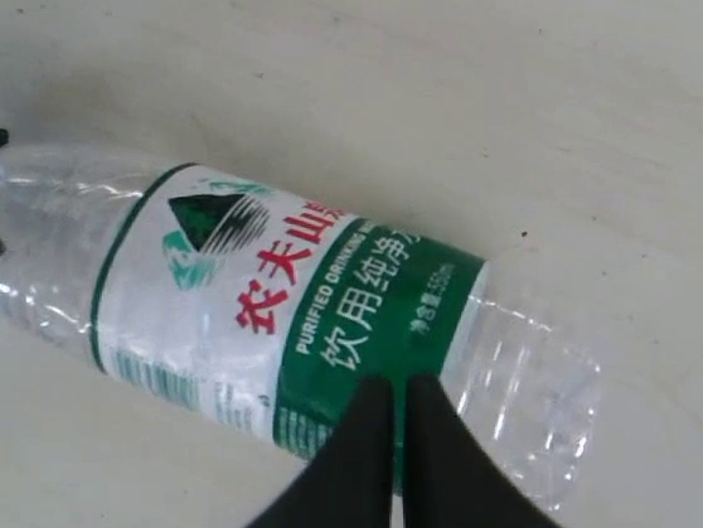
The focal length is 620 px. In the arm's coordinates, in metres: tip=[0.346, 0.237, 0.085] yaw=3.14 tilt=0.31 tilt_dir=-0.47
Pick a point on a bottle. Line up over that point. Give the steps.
Bottle: at (240, 299)
Going straight down, the gripper lands at: (443, 344)
Gap right in the image ≈ -0.056 m
Gap up in the image ≈ 0.007 m
Image right, in the arm's axes = (cos(yaw), sin(yaw)) = (cos(3.14), sin(3.14)) = (-1.000, 0.002)
Image up, in the arm's axes = (-sin(yaw), cos(yaw)) = (-0.002, -1.000)
Move = gap right × image right + gap up × image up = -0.056 × (-1.000, 0.002) + 0.007 × (-0.002, -1.000) = (0.056, -0.007) m
Target = tip + move = (0.346, 0.237) + (0.056, -0.007) = (0.402, 0.230) m
Distance to move = √(0.056² + (-0.007)²) = 0.056 m
Lined up before moving (within 0.02 m)? 0.056 ≥ 0.02, so no
